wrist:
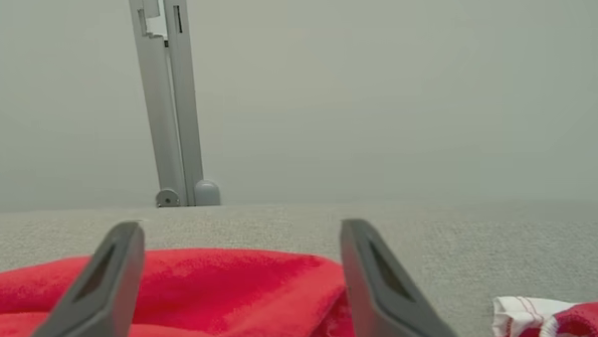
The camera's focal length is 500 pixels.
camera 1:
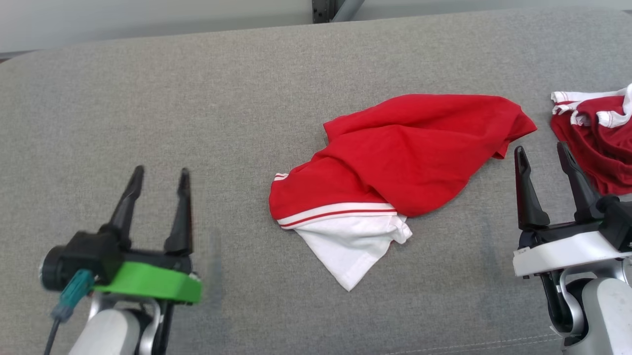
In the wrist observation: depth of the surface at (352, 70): 695mm.
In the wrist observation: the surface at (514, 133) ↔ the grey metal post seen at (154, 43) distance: 510mm.
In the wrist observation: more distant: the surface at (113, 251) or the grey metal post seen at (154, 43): The grey metal post seen at (154, 43).
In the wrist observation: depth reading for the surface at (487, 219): 433mm.
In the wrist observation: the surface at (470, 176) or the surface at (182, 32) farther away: The surface at (470, 176).
